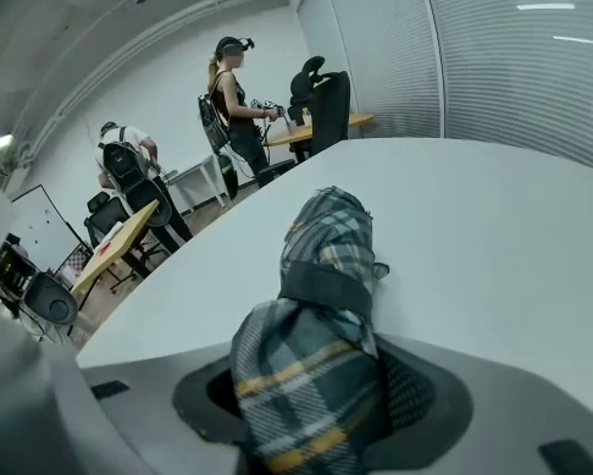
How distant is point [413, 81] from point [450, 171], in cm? Roughly 102.8 cm
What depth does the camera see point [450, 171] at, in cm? Roughly 25.8 cm
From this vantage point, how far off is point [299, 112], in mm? Roughly 2296 mm
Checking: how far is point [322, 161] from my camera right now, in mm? Roughly 481 mm
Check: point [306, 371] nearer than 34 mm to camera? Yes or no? No
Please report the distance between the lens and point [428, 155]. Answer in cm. Roughly 33.3 cm
